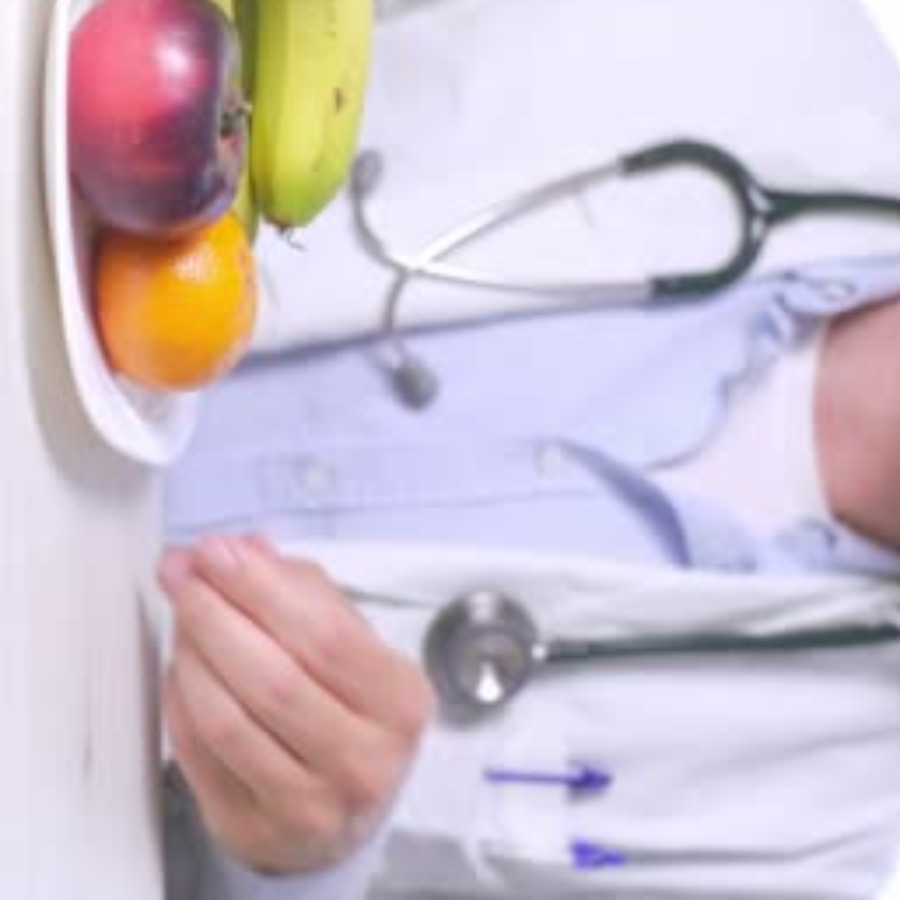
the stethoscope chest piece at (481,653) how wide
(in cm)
4.7 centimeters.
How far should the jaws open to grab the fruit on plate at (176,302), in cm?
5.5 centimeters.
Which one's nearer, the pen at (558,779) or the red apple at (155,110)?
The red apple.
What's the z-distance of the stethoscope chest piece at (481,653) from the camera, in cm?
108.1 centimeters.
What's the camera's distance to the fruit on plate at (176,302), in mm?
787 millimeters.
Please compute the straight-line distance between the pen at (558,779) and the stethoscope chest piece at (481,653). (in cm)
7.4 centimeters.
